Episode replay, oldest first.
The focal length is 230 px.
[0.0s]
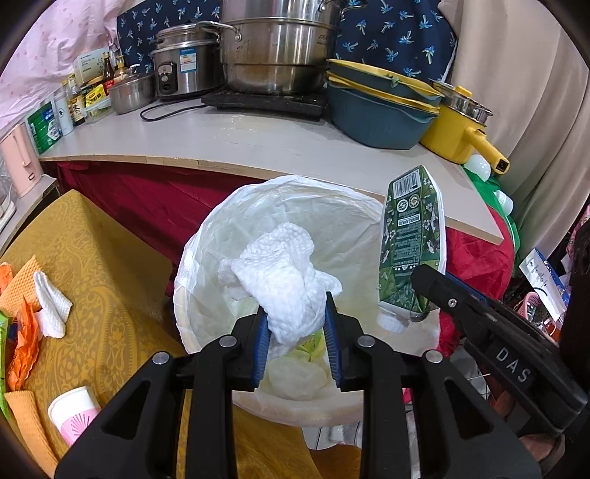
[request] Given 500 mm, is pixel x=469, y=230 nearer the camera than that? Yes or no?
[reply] yes
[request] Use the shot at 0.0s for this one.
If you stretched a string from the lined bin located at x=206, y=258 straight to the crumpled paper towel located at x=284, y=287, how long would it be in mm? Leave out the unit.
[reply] 128
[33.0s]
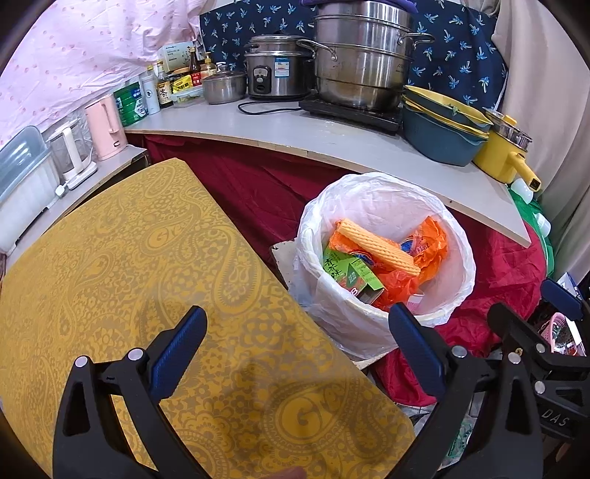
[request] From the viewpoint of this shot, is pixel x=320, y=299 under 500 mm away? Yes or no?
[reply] yes
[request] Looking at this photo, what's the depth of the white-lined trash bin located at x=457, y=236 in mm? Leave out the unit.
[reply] 280
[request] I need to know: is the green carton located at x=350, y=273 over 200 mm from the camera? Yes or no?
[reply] yes
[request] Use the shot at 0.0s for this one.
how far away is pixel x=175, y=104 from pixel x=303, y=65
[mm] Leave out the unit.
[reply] 390
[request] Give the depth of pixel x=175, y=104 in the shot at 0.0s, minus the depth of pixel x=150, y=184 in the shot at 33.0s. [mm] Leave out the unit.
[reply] 112
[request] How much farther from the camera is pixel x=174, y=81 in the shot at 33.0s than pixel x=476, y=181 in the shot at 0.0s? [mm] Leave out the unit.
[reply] 297
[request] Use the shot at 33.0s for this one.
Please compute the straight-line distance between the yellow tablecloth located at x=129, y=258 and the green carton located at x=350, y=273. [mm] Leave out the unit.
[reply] 316
